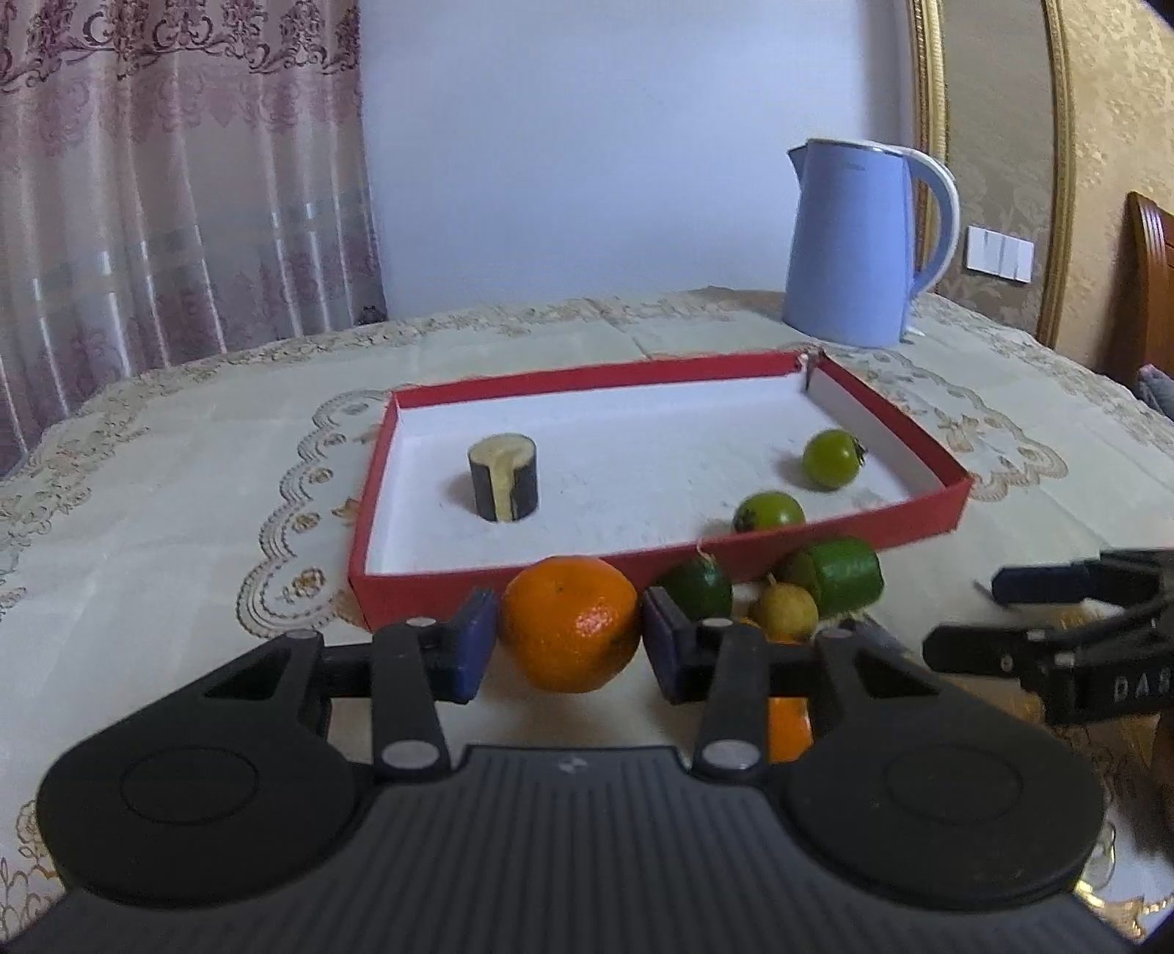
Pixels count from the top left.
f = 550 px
1. Told to pick the object farther left in the photo, which should the robot choose: the blue kettle or the orange near <569, 610>?
the orange
2. After a horizontal mirror of the image, is the orange near <569, 610> found to the left or right of the blue kettle?
right
3. If I put my fingers on the left side of the cut stub, from the camera's view, are they between the cut stub and the green fruit near <833, 455>?
no
4. Cutting a strip off one side of this photo to lose the green fruit near <833, 455> but keep the cut stub, which side should I cut, right or left?
right
5. Suppose the cut stub and the blue kettle were shifted, keeping their distances from the camera, so it looked straight through both. Which would be at the back, the blue kettle or the cut stub?
the blue kettle
